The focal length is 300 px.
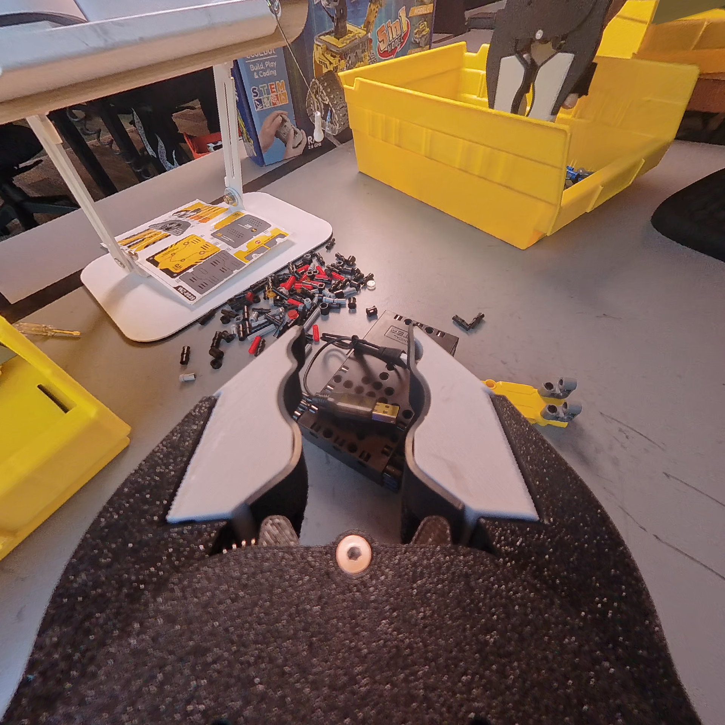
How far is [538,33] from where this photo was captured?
0.262 meters

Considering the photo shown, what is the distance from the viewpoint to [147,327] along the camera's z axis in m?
0.257

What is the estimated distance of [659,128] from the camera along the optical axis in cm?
30.2

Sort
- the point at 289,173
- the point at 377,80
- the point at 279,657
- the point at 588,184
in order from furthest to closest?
the point at 289,173 > the point at 377,80 > the point at 588,184 > the point at 279,657

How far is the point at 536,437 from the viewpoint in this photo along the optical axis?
0.080m

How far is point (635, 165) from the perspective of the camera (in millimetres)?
296

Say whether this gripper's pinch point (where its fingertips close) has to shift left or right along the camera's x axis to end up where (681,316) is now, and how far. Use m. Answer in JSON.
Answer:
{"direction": "right", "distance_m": 0.246}

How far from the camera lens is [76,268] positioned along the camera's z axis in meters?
0.323

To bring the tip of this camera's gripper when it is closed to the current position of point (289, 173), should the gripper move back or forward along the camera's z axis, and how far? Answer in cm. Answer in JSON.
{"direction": "forward", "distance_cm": 28.4}

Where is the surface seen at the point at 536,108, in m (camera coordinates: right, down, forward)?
(0.165, -0.240, 0.287)

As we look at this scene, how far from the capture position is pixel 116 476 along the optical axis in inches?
7.30

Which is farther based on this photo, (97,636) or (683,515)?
(683,515)

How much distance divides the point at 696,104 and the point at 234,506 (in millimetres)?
684

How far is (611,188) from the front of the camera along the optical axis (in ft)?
0.964

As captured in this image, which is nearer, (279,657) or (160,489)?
(279,657)

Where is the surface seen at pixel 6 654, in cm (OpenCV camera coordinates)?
(-16.1, 13.2, 13.8)

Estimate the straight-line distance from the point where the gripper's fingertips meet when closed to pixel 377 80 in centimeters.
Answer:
39.7

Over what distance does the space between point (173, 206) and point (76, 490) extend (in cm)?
36.3

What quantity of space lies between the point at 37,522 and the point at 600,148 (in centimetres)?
57.8

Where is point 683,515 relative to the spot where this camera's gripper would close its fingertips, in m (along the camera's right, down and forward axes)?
(0.164, 0.093, 0.003)

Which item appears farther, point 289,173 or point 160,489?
point 289,173

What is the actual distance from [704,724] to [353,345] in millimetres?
215

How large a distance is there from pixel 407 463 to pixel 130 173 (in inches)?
112.41

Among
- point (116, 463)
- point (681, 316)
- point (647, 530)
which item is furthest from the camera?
point (681, 316)

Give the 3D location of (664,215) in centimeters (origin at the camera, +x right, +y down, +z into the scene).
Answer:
(29.6, -14.5, 29.9)

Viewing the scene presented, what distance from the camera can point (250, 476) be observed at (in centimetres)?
6.9
